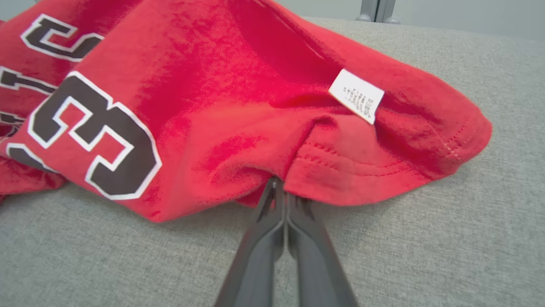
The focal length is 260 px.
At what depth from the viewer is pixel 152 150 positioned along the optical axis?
0.481ft

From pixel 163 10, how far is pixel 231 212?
0.415 feet

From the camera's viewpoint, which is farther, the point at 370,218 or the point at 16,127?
the point at 16,127

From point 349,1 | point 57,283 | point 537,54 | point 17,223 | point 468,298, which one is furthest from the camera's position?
point 349,1

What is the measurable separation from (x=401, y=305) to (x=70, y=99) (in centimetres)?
20.1

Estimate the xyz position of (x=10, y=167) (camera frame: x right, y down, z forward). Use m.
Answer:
(-0.173, 0.009, 0.168)

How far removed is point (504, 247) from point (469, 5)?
634mm

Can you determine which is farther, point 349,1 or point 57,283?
point 349,1

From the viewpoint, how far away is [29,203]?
175mm

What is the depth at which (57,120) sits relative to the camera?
0.465 ft

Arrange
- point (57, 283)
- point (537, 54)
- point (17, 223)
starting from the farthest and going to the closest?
point (537, 54), point (17, 223), point (57, 283)

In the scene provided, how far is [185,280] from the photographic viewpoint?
0.14m

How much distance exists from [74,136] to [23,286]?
0.307 feet

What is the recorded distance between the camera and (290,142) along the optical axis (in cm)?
11.2

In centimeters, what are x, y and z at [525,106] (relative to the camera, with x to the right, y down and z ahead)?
(19.7, -3.7, 19.6)

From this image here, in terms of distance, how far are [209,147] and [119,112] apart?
2.20 inches

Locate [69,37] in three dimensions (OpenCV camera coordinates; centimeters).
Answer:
(-12.6, -7.3, 16.1)

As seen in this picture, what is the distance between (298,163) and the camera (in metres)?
0.10

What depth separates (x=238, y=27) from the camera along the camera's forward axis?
166 millimetres

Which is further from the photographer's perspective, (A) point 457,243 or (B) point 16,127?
(B) point 16,127

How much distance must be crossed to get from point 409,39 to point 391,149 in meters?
0.20

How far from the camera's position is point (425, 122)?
13.8 centimetres

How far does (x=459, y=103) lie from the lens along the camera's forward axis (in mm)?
136
